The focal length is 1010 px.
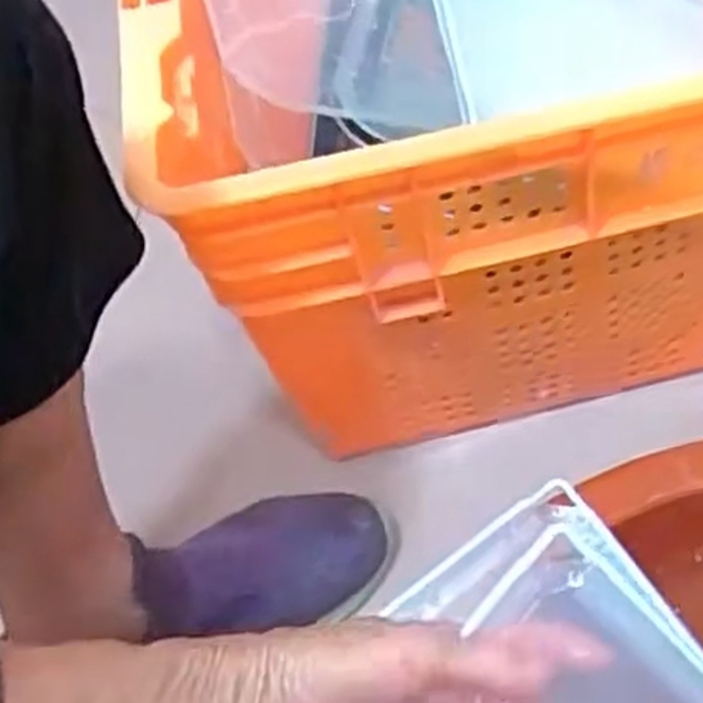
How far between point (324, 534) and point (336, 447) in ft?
0.270

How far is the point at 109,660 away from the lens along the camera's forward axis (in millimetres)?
359

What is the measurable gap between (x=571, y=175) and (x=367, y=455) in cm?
30.8

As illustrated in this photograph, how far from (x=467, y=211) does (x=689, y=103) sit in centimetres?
12.6

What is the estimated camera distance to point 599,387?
71.4 centimetres

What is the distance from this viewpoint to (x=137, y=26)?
1.835ft

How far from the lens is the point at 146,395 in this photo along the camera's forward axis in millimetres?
773

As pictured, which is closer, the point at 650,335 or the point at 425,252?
the point at 425,252

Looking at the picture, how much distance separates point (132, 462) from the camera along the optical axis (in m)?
0.785

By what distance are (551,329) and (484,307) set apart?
0.061 meters

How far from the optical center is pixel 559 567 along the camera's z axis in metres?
0.418

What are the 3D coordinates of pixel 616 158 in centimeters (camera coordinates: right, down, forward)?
(13.5, -9.9, 50.0)

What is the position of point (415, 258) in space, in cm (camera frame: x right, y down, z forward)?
(3.5, -5.0, 54.4)

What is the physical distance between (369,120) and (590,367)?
0.245 meters

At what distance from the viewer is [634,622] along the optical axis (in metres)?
0.427

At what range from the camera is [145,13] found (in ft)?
1.828

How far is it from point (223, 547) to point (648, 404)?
312mm

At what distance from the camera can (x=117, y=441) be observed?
78.3cm

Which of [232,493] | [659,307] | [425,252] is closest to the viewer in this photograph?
[425,252]

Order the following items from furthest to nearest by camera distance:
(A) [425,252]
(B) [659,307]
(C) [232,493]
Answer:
(C) [232,493] → (B) [659,307] → (A) [425,252]

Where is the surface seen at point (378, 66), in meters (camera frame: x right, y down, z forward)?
(0.017, -0.165, 0.588)

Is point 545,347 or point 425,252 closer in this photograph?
point 425,252

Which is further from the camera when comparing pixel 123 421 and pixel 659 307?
pixel 123 421
